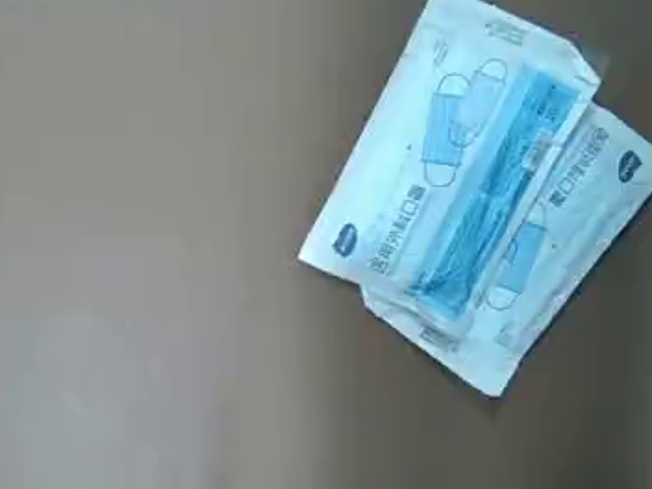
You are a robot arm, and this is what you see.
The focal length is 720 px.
how far is it point (376, 130) to point (232, 219)
A. 225 millimetres
B. 136 millimetres
B. 136 millimetres
Guess how far point (417, 380) is from the lens.
A. 284 millimetres
B. 132 millimetres
C. 1321 millimetres
D. 613 millimetres
D. 613 millimetres
Please report the distance between the lens and point (564, 456).
A. 1416 millimetres
B. 419 millimetres
C. 629 millimetres
D. 944 millimetres
C. 629 millimetres
